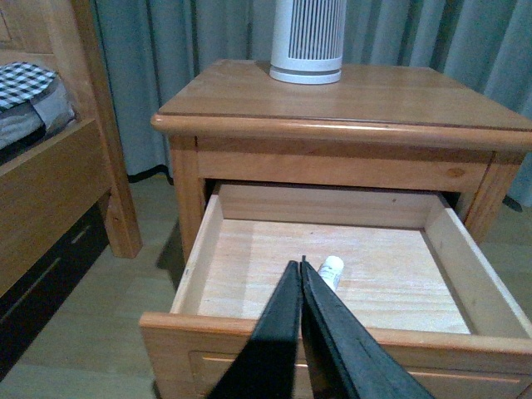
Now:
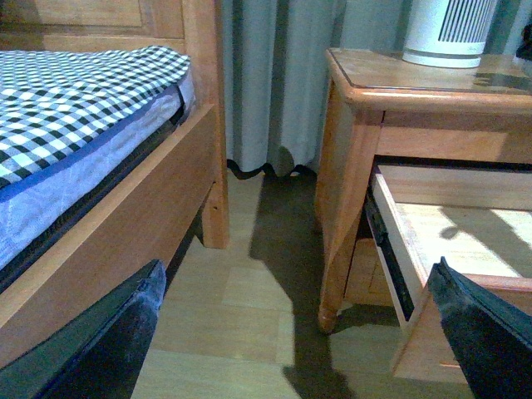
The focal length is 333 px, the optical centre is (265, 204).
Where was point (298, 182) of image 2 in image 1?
hidden
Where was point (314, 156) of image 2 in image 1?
hidden
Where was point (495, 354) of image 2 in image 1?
on the gripper
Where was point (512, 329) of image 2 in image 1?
on the gripper
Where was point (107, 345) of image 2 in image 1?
on the gripper
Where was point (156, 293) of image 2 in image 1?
on the gripper
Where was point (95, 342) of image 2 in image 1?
on the gripper
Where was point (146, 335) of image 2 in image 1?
on the gripper
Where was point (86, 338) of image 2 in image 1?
on the gripper
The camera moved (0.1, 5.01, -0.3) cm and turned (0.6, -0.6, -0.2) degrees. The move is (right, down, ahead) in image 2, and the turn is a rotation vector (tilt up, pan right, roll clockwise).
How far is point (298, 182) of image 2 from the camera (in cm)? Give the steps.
Match in image 1: hidden, so can't triangulate
Estimated depth: about 116.3 cm
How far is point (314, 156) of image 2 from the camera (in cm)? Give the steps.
Match in image 1: hidden, so can't triangulate
Estimated depth: about 108.0 cm
